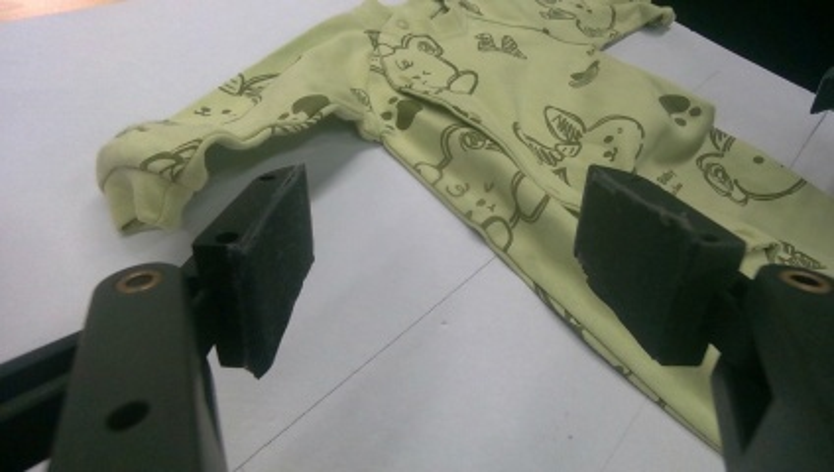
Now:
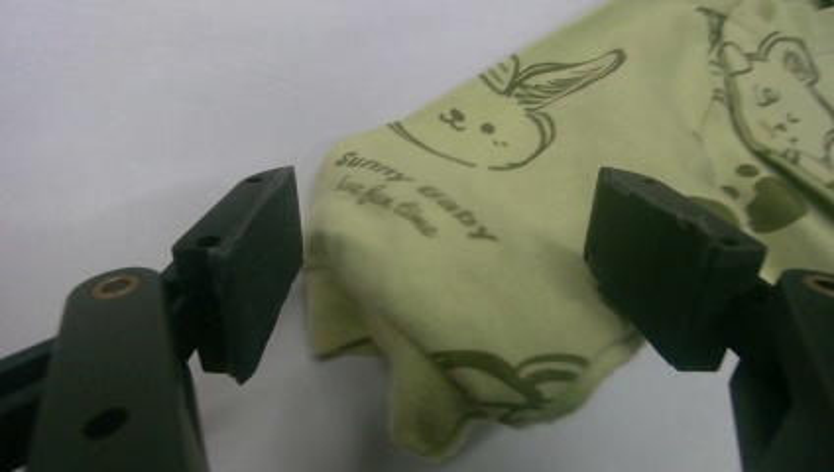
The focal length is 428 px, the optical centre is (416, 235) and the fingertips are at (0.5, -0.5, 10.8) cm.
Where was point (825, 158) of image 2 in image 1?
[447, 87]
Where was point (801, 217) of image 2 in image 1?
[417, 113]
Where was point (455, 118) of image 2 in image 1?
[204, 111]
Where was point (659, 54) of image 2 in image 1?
[331, 56]
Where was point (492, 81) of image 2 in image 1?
[227, 89]
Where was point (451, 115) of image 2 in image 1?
[201, 109]
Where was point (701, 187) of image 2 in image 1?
[359, 113]
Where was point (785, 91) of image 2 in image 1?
[419, 60]
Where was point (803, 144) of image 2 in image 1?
[431, 83]
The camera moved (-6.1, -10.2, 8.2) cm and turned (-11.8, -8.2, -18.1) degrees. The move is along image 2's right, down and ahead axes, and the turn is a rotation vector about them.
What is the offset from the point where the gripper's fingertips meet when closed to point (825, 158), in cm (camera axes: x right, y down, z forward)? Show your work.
Match in image 1: (447, 87)
Lens distortion: small
With the camera's turn undone = (447, 87) rotated by (11.8, 8.2, 18.1) degrees = (581, 4)
Parallax in x = 581 − 825 = -244 px
Pixels from centre = 581 − 416 = 165 px
Depth = (focal length × move right − pixels from centre × move ahead) / parallax = (428 × (-6.1) − 165 × 8.2) / (-244) = (-2610.8 − 1353) / (-244) = -3963.8 / (-244) = 16.2 cm
Right of the camera = (x − centre x) × depth / focal length = (825 − 416) × 16.2 / 428 = 15.5 cm
Down from the camera = (y − centre y) × depth / focal length = (158 − 235) × 16.2 / 428 = -2.9 cm
Offset = (right, down, depth) − fingertips = (15.5, -2.9, 16.2) − (0.5, -0.5, 10.8) = (15.0, -2.4, 5.4) cm
Would closing now pinch that exact spot? no
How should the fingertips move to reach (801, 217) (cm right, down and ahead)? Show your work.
Match in image 1: (417, 113)
Lens distortion: small
With the camera's turn undone = (417, 113) rotated by (11.8, 8.2, 18.1) degrees = (538, 26)
Parallax in x = 538 − 801 = -263 px
Pixels from centre = 538 − 416 = 122 px
Depth = (focal length × move right − pixels from centre × move ahead) / parallax = (428 × (-6.1) − 122 × 8.2) / (-263) = (-2610.8 − 1000.4) / (-263) = -3611.2 / (-263) = 13.7 cm
Right of the camera = (x − centre x) × depth / focal length = (801 − 416) × 13.7 / 428 = 12.3 cm
Down from the camera = (y − centre y) × depth / focal length = (217 − 235) × 13.7 / 428 = -0.6 cm
Offset = (right, down, depth) − fingertips = (12.3, -0.6, 13.7) − (0.5, -0.5, 10.8) = (11.8, -0.1, 2.9) cm
Would closing now pinch that exact spot? no
